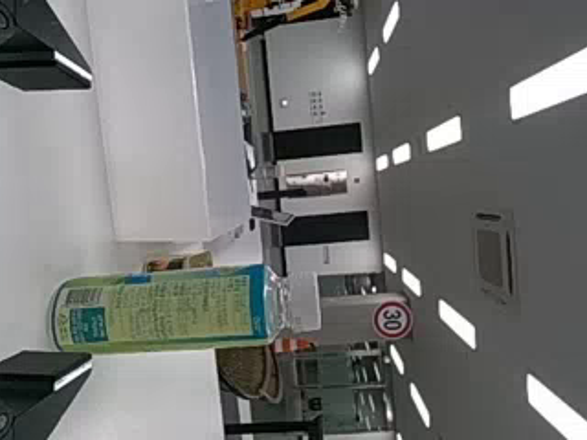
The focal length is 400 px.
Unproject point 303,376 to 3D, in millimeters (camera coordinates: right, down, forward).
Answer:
(280, 4594, 11680)

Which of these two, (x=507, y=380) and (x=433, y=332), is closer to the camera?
(x=507, y=380)

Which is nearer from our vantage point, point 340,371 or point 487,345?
point 487,345

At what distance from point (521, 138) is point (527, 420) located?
249.2cm

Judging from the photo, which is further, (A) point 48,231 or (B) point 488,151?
(B) point 488,151

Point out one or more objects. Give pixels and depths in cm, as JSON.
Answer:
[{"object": "dim grey ceiling", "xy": [433, 211], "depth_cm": 588.4}]

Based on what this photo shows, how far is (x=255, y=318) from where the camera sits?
0.962 feet

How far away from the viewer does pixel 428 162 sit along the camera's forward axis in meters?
5.99

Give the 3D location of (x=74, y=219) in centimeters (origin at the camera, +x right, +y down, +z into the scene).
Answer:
(-20.9, -0.1, 37.0)

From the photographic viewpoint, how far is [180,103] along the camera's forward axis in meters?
0.42

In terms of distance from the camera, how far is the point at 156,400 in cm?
52.2

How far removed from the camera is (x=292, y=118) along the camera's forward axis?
1082.4 cm

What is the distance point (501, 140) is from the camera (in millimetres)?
3623

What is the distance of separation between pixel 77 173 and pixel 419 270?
704.6cm

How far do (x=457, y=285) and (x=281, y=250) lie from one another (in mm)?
6434

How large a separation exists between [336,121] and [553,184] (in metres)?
8.21

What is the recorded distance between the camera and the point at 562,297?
2916mm

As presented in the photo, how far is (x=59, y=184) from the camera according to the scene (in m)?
0.36
